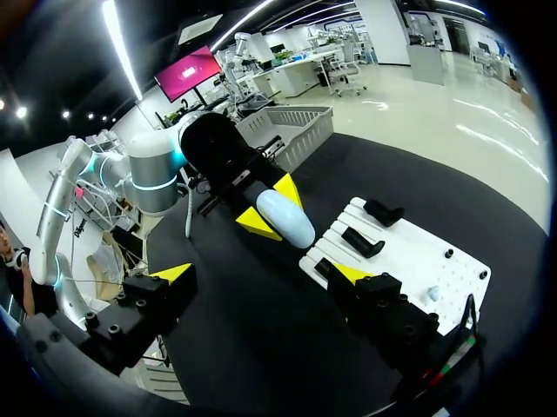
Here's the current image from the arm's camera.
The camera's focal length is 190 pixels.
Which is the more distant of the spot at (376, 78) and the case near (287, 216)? My answer is the spot at (376, 78).
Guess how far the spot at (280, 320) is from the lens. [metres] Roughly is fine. The camera is 0.22m from the spot at (280, 320).
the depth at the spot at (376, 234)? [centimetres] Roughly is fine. The depth is 24cm.
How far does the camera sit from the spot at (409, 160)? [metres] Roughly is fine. It's 0.29m away.
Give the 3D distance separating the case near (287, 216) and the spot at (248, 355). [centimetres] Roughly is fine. Around 23cm.
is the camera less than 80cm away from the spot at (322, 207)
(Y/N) Y
